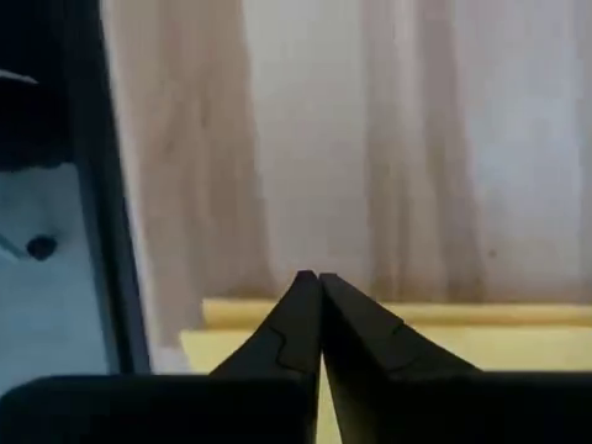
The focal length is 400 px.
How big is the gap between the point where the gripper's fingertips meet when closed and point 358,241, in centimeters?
2.4

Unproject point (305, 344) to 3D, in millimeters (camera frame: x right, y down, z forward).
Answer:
(2, 20, 66)

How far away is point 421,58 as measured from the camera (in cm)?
11.6

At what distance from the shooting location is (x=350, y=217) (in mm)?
125

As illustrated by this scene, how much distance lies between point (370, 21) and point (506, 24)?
37 mm

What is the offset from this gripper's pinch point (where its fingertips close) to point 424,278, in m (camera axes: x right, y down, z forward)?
(0.031, -0.002, 0.013)

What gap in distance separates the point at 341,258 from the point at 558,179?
65mm

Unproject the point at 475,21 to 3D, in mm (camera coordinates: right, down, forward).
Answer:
(50, -56, 111)

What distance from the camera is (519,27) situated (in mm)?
109

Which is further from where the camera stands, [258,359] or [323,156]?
[323,156]

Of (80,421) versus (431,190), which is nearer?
(80,421)

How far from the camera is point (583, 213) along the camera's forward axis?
0.111 meters

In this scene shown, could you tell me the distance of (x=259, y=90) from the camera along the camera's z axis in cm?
12.7

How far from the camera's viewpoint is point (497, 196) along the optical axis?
11.5 cm

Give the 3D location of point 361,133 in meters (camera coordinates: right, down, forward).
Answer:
(0.020, -0.027, 0.122)

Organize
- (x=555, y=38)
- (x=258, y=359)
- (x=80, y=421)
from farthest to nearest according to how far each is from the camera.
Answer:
(x=555, y=38) → (x=258, y=359) → (x=80, y=421)

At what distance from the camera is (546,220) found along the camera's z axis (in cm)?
11.3

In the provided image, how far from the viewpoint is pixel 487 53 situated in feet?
0.366

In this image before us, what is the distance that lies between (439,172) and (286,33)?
63 mm

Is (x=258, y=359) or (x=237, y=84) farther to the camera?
(x=237, y=84)

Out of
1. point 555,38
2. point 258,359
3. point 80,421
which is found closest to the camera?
point 80,421

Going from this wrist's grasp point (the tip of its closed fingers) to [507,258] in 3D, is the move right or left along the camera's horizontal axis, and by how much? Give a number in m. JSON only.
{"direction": "right", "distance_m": 0.053}

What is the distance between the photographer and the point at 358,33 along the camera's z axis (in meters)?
0.119

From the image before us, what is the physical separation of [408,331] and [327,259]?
0.189ft

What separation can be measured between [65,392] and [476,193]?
11.3 cm
